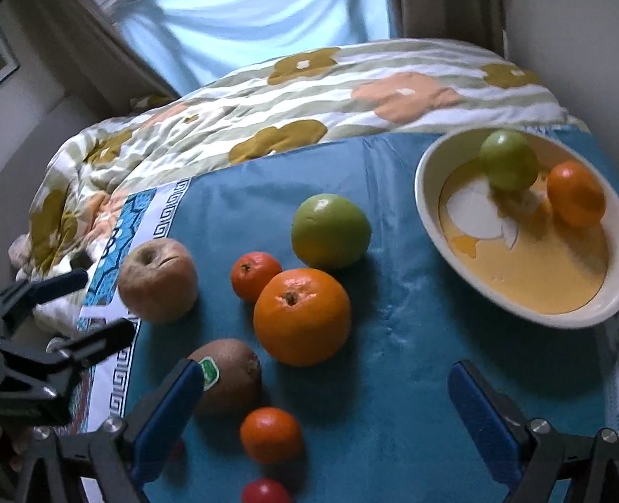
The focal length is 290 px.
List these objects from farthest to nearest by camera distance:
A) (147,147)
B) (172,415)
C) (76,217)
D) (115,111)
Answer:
(115,111)
(147,147)
(76,217)
(172,415)

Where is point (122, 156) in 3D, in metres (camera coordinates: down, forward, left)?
(-0.374, 0.904, 0.706)

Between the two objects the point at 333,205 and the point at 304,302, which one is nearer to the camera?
the point at 304,302

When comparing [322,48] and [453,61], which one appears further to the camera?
[322,48]

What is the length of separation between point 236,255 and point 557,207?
27.5 cm

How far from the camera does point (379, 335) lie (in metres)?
0.179

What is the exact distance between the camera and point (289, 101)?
781mm

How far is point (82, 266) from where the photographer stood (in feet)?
2.196

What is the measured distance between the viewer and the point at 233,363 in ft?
0.534

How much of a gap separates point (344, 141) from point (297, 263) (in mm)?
158

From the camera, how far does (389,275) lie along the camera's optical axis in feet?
0.660

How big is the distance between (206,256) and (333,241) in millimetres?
137

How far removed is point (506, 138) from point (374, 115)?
51.1 centimetres

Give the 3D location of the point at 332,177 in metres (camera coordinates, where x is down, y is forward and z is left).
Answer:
(-0.072, 0.276, -0.022)

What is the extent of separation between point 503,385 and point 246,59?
1.594m

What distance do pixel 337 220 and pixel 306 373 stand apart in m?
0.101

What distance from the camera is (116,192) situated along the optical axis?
83.9cm

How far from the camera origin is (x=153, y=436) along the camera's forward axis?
62mm

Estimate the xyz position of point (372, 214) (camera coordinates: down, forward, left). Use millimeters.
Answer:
(-31, 237, -52)

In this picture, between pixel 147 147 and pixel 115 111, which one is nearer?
pixel 147 147

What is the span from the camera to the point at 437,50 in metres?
0.780

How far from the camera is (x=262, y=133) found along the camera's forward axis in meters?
0.711

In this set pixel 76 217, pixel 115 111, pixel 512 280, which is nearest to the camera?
pixel 512 280
